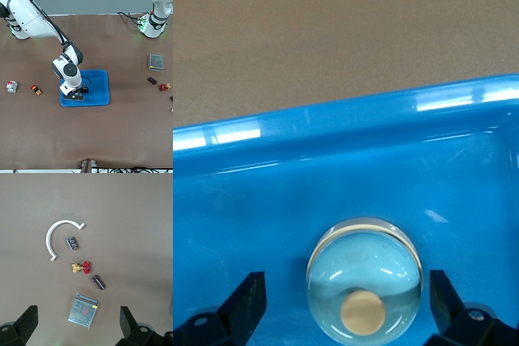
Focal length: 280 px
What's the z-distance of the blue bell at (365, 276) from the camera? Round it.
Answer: Its depth is about 5 inches.
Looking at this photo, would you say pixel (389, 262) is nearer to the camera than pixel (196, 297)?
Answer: Yes
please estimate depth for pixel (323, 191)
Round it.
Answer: 6 inches or so.
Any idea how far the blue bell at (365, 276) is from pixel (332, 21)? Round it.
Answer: They're about 5 inches apart.
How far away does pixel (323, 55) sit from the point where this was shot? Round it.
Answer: That's 6 inches.
